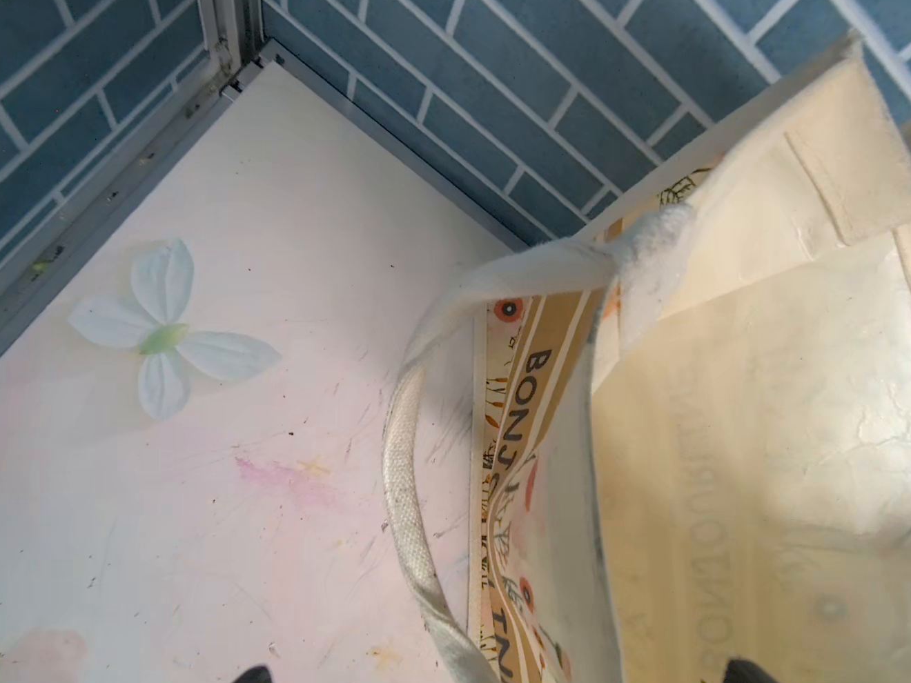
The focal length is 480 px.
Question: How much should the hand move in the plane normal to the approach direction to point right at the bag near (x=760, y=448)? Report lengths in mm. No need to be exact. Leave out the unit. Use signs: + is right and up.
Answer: [163, -72]

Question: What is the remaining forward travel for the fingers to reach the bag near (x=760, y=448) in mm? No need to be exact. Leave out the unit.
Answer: 195

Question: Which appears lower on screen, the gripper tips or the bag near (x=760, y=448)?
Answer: the gripper tips

